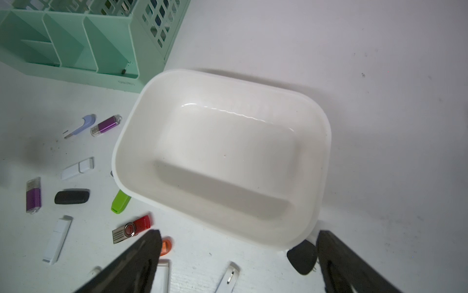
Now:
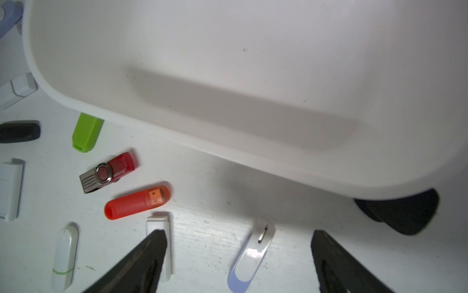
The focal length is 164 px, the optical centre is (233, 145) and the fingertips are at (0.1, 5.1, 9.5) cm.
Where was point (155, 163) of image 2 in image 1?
[164, 223]
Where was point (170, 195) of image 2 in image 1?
[172, 247]
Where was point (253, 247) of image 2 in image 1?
[223, 287]
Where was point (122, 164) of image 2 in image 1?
[143, 224]
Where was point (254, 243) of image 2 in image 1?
[224, 284]
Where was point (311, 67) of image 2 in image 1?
[261, 167]
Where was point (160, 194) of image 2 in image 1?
[165, 246]
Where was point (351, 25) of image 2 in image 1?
[280, 145]
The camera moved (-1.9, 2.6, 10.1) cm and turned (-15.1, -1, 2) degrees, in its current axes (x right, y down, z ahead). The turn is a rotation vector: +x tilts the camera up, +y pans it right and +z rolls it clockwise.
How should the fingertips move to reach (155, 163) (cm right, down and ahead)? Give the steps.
Match in image 1: (164, 223)
Lens distortion: small, but non-square pixels can throw off triangulation
Estimated depth ~ 15.2 cm
Right of the camera ~ -7.3 cm
Down from the camera ~ 1.5 cm
Offset = (right, down, depth) - fingertips = (-7.3, 1.5, 15.2) - (0.1, 5.1, 9.5) = (-7.4, -3.6, 5.7) cm
Is that point where the fingertips would close? no
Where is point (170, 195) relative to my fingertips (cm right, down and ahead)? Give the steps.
Match in image 1: (172, 247)
Lens distortion: small, but non-square pixels can throw off triangulation
Estimated depth ~ 15.0 cm
Right of the camera ~ -5.7 cm
Down from the camera ~ 4.2 cm
Offset = (right, down, depth) - fingertips = (-5.7, 4.2, 15.0) - (0.1, 5.1, 9.5) = (-5.8, -0.9, 5.5) cm
Is that point where the fingertips would close? no
